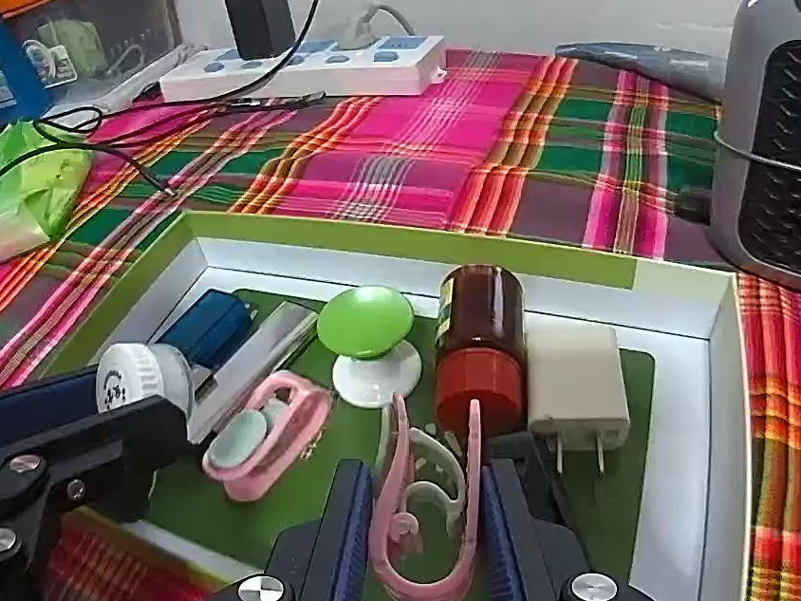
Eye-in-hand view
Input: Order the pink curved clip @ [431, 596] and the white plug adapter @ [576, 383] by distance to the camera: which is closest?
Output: The pink curved clip
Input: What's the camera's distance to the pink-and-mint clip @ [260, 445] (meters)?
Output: 0.178 m
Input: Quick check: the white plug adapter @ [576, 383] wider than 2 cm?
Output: Yes
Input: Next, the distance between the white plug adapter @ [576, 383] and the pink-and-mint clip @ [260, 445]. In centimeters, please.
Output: 10.3 cm
